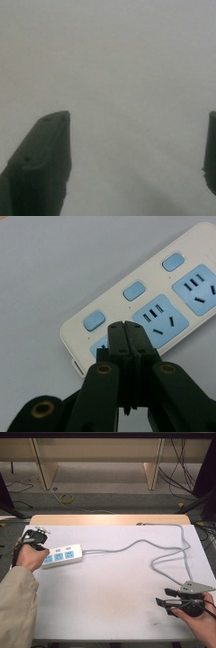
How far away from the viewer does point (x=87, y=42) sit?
0.222 metres.
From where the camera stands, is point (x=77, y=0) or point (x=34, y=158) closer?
Point (x=34, y=158).
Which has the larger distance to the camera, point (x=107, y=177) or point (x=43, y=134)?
Point (x=107, y=177).
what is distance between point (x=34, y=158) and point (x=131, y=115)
0.113 metres.
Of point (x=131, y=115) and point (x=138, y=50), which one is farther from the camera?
Point (x=138, y=50).
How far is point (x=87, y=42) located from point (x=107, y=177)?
0.108 metres.
